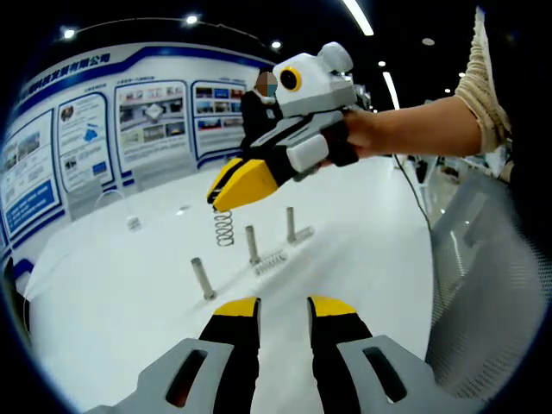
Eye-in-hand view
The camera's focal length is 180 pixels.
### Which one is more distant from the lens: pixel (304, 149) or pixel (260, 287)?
pixel (260, 287)

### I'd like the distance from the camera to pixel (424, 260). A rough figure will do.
22 centimetres

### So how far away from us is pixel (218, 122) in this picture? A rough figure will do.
220 centimetres

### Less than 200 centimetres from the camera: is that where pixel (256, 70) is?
no

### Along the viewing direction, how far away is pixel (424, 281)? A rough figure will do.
18 centimetres

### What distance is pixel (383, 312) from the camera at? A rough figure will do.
16 centimetres

